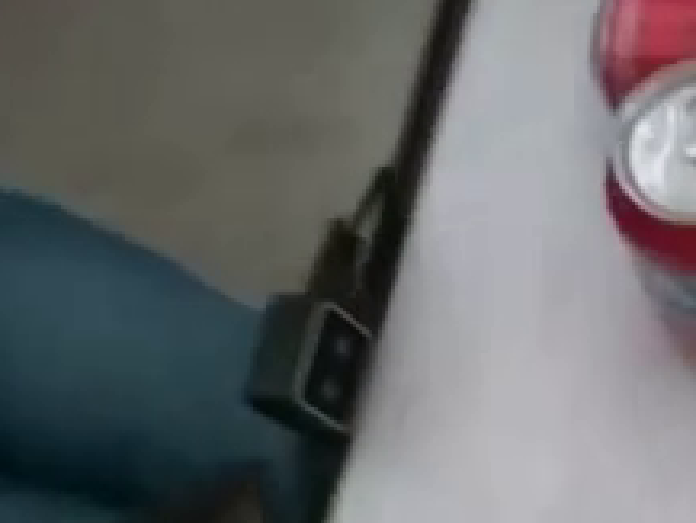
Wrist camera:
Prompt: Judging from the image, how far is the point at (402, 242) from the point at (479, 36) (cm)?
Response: 11.1cm

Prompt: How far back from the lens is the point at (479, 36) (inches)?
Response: 19.9in

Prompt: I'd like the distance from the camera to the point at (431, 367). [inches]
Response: 17.4in

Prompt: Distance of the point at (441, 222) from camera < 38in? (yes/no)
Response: yes

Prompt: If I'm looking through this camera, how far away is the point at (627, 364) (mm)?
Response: 403mm

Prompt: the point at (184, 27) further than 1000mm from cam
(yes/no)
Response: yes

